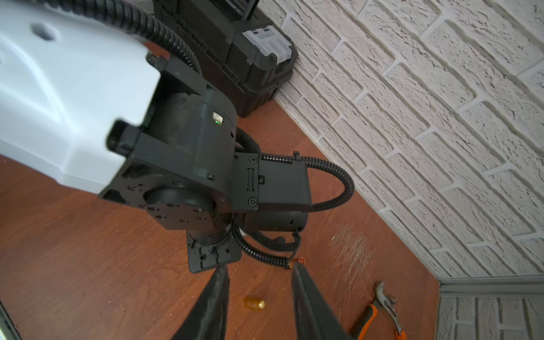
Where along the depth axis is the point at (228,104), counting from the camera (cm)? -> 12.9 cm
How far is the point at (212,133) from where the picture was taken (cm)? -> 11.2 cm
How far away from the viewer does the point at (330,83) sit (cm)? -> 56.5 cm
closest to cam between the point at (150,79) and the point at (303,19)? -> the point at (150,79)
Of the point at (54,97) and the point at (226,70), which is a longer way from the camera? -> the point at (226,70)
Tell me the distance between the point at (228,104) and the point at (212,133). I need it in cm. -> 2.8 cm
